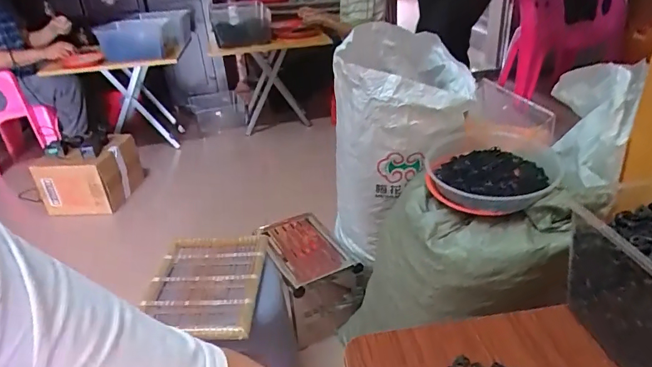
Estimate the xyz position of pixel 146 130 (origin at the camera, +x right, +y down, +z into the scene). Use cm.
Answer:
(-98.4, -29.1, 244.4)

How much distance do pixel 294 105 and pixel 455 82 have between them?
5.424 feet

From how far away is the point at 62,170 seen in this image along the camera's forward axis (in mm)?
1868

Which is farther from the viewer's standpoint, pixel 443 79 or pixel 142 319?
pixel 443 79

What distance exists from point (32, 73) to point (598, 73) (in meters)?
2.430

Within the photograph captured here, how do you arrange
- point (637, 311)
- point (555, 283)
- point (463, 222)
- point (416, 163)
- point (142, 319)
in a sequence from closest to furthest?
point (142, 319)
point (637, 311)
point (555, 283)
point (463, 222)
point (416, 163)

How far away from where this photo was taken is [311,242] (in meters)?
1.293

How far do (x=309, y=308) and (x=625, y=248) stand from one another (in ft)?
2.821

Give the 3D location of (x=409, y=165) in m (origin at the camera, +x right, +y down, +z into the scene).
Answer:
(0.181, -0.039, 0.967)

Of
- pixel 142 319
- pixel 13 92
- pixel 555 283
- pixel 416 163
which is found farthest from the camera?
pixel 13 92

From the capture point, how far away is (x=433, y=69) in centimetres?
110.8

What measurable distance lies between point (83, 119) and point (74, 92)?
0.128 metres

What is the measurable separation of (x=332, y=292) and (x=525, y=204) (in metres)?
0.597

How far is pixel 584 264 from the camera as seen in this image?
0.502 meters

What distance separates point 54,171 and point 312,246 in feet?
4.169

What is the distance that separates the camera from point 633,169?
78.5 cm

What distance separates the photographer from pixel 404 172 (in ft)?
3.197

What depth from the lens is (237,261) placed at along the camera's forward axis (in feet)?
3.371

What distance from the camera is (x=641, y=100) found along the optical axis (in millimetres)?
784

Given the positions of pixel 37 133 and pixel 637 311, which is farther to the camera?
pixel 37 133

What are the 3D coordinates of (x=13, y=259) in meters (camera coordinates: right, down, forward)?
(-0.150, 0.037, 0.214)

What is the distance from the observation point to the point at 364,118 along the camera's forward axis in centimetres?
94.0

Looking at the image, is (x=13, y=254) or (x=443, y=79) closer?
(x=13, y=254)
